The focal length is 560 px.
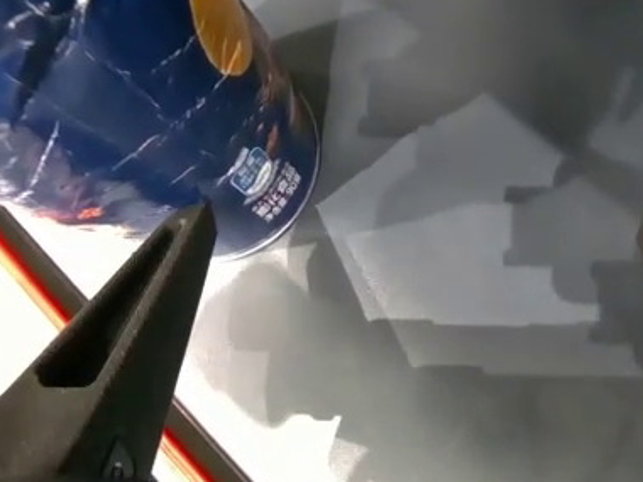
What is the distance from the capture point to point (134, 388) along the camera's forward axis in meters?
0.087

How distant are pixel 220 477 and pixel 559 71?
174 millimetres

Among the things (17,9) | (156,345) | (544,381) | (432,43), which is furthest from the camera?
(432,43)

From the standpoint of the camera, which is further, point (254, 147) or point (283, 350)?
point (283, 350)

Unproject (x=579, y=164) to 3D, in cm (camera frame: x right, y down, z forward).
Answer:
(8.6, -2.5, 17.5)

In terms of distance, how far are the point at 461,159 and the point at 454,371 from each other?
0.070m

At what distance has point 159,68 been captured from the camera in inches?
3.74

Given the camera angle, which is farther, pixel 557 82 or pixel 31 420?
pixel 557 82

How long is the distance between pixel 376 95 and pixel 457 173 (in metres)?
0.041

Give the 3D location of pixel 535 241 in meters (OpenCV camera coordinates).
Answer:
(0.069, 0.000, 0.172)

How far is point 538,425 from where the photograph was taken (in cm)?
16.0

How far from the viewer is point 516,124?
0.597 ft

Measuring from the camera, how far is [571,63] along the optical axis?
0.183 meters

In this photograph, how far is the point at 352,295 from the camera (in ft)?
0.594

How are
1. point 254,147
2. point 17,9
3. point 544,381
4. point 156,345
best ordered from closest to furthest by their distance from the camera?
1. point 17,9
2. point 156,345
3. point 254,147
4. point 544,381

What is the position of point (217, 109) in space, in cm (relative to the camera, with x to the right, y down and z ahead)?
(-2.0, -2.7, 11.5)

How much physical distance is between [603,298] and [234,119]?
12.3cm

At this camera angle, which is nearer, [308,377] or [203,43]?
[203,43]

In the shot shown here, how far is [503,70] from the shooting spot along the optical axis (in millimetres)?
187

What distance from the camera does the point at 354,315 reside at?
0.179 meters

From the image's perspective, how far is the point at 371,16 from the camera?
20.5cm

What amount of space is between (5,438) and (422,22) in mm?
179

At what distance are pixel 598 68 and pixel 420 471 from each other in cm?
14.6
